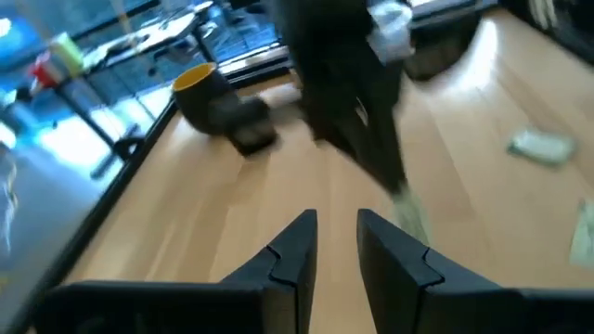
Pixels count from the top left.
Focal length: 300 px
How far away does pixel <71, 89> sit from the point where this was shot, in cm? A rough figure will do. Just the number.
247
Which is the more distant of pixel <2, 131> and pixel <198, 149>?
pixel <2, 131>
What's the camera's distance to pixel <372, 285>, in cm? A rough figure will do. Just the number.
9
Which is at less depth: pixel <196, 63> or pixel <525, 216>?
pixel <525, 216>
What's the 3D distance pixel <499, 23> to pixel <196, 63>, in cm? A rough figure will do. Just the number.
276
